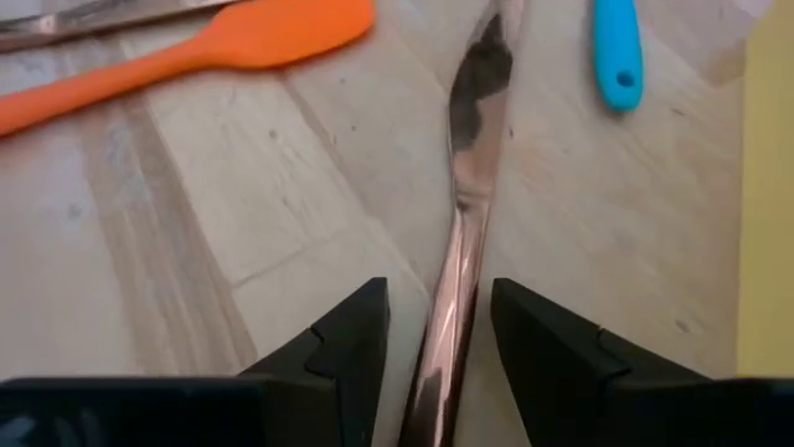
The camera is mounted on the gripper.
**Question:** From the viewpoint of someone looking out from the camera, is the handle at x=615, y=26 on their left or right?
**Answer:** right

**Question:** In the camera's view, which direction should the gripper travel to get farther from the handle, right or left?
**Answer:** left

